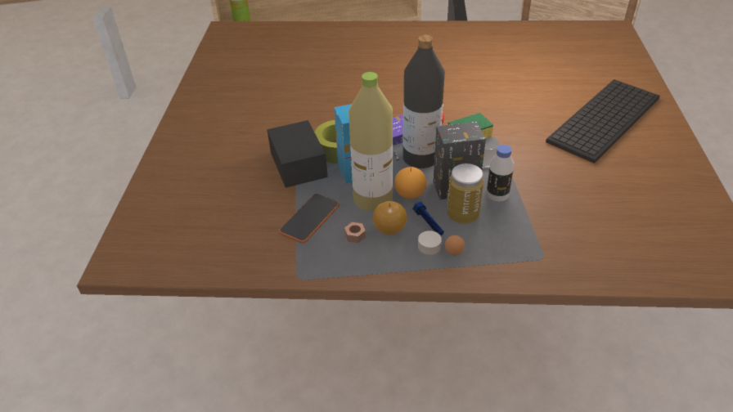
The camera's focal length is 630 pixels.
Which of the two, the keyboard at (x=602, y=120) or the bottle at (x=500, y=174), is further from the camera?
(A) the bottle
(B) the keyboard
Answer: (B)
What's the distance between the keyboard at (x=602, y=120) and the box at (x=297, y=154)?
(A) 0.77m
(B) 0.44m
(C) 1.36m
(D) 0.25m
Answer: (A)
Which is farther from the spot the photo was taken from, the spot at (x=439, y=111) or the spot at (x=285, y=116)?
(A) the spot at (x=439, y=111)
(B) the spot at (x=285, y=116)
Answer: (B)
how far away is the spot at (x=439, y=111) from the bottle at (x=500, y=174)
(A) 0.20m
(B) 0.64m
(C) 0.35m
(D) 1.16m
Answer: (A)
